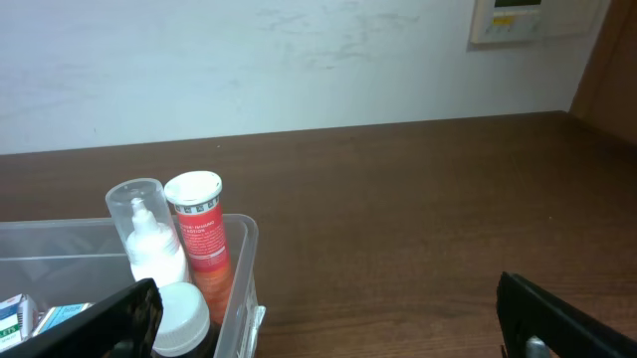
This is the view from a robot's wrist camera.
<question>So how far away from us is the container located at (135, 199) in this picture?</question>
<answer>~18 centimeters</answer>
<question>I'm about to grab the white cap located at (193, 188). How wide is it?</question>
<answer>~3 centimeters</answer>
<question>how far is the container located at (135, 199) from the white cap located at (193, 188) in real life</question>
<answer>~3 centimeters</answer>
